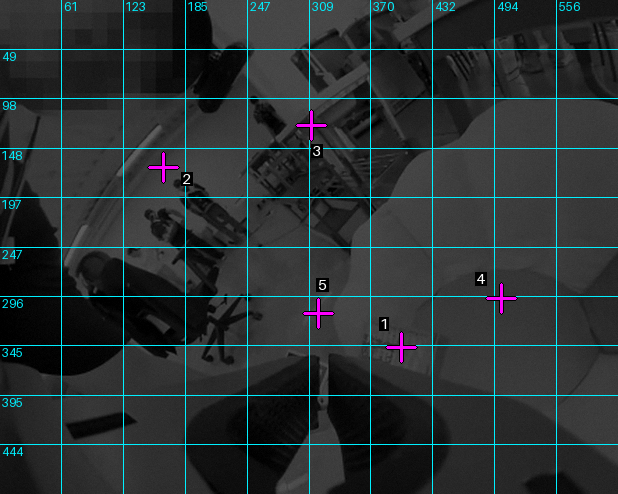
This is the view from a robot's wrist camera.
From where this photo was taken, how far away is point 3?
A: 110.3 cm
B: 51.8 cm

A

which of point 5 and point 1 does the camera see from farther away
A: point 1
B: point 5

B

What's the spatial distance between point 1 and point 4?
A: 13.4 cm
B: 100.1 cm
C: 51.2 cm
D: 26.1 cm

D

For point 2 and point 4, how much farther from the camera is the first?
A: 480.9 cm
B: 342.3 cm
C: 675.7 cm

B

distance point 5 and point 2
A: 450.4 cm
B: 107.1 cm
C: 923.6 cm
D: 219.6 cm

A

